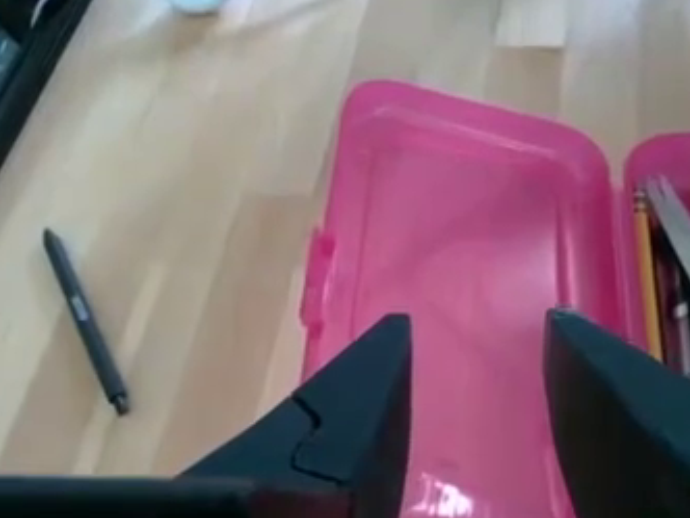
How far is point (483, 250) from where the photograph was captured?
1.093ft

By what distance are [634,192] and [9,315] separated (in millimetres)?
373

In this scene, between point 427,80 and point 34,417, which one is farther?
point 427,80

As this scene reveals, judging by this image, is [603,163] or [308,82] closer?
[603,163]

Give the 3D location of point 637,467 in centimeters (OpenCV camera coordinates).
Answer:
(3.1, 2.2, 7.1)

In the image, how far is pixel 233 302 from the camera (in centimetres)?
39.6

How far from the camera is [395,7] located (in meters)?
0.477

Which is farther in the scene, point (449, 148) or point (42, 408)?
point (42, 408)

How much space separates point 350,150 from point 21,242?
25.9 centimetres

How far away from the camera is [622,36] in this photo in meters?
0.415

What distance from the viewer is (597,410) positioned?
8.0 centimetres

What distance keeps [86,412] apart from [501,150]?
0.877ft

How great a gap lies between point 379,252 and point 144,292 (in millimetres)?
171

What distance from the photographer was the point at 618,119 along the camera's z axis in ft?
1.274

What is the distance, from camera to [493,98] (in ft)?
1.371

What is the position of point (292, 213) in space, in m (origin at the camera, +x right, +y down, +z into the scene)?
(-0.031, -0.028, 0.415)

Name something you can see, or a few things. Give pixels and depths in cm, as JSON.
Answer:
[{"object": "lid", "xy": [449, 259], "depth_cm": 33.0}]

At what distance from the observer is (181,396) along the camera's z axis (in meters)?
0.376
